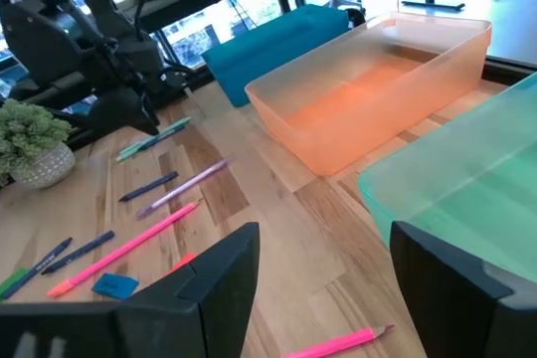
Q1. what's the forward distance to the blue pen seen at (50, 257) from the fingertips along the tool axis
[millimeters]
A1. roughly 241 millimeters

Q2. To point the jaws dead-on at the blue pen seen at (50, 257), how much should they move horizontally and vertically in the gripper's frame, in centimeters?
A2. 32.1 centimeters left, 17.4 centimeters down

